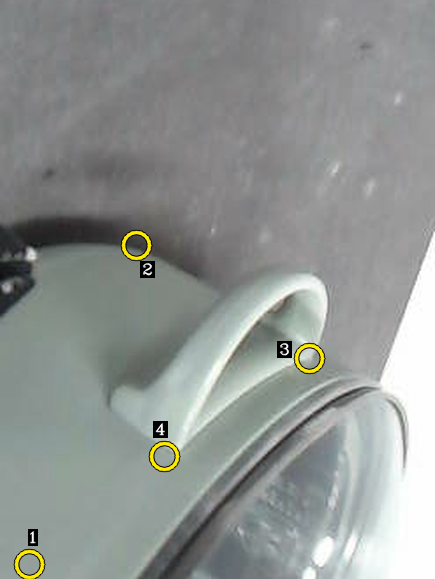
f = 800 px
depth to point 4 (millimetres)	204
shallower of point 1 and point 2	point 1
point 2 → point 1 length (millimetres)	195
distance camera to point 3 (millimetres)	261
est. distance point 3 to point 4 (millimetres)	74
